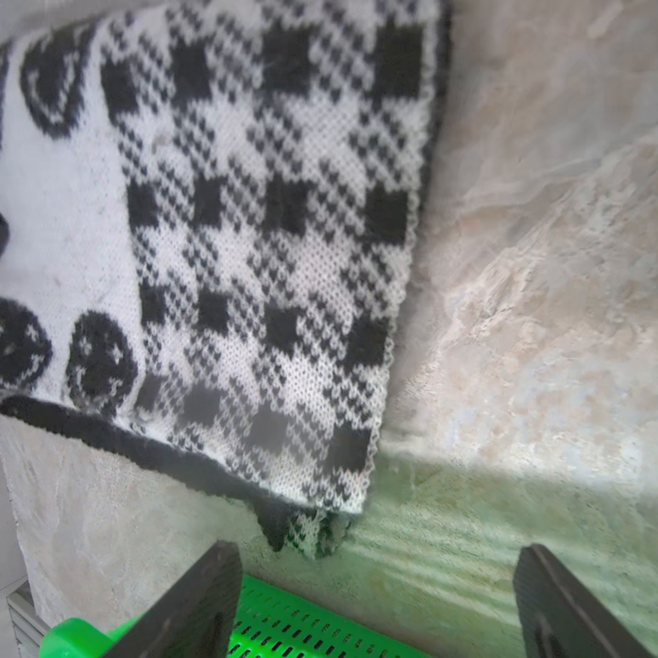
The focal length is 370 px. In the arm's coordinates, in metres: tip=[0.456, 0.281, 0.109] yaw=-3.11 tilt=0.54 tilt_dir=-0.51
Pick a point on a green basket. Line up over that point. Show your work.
Green basket: pixel (284, 627)
Going straight down, the gripper lands at: (471, 418)
Offset right in the picture ≈ -0.096 m
Offset up in the picture ≈ -0.133 m
Picture right, in the arm's axes = (cos(yaw), sin(yaw)) = (cos(-3.11), sin(-3.11)) = (-1.000, -0.032)
Picture up, in the arm's axes = (-sin(yaw), cos(yaw)) = (0.032, -1.000)
Move = offset right × picture right + offset up × picture up = -0.096 × (-1.000, -0.032) + (-0.133) × (0.032, -1.000) = (0.092, 0.136) m
New position = tip + move = (0.456, 0.281) + (0.092, 0.136) = (0.548, 0.417) m
Length of the move = √(0.092² + 0.136²) = 0.164 m
Lined up to begin with (within 0.02 m)? 0.164 ≥ 0.02, so no
